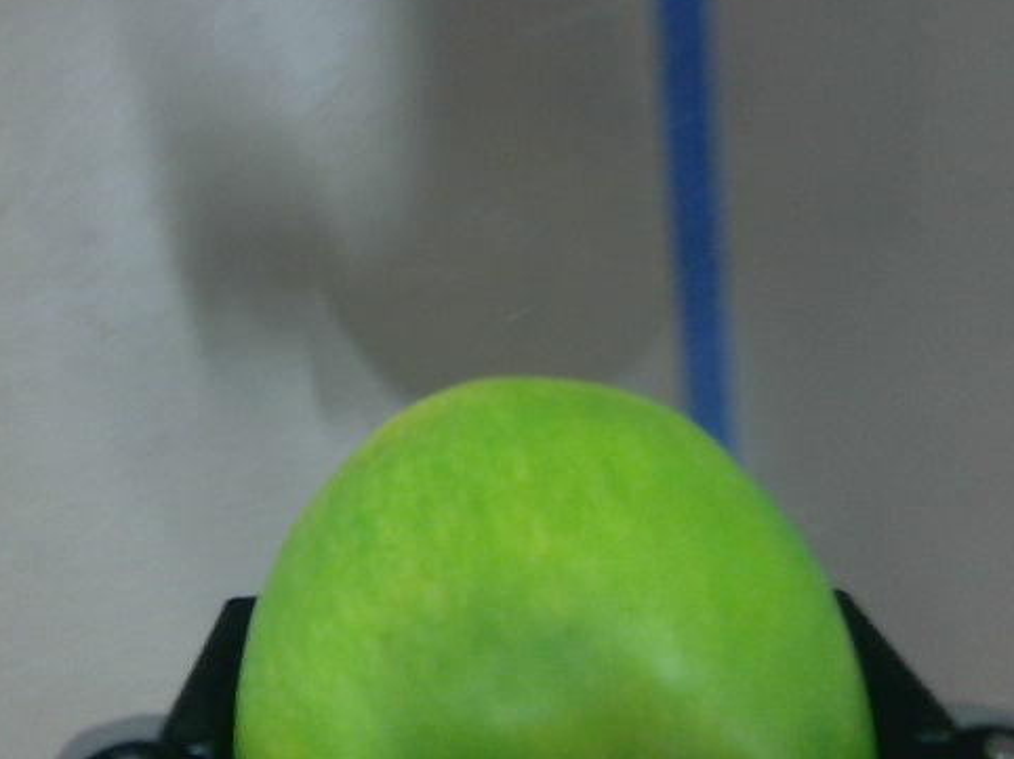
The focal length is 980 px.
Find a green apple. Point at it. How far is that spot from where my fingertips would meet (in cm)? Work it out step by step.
Where the fingertips would meet: at (531, 624), depth ~ 16.0 cm
Green apple: at (541, 581), depth ~ 13.4 cm
Forward = object depth - fingertip depth = 13.4 - 16.0 = -2.6 cm
Right of the fingertips ~ -0.1 cm
Down from the fingertips ~ -1.5 cm
Total distance = sqrt(forward**2 + right**2 + down**2) = sqrt((-2.6)**2 + (-0.1)**2 + (-1.5)**2) = 3.0 cm
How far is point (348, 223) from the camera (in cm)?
19.7
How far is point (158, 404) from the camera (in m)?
0.208
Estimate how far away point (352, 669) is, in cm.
12.3
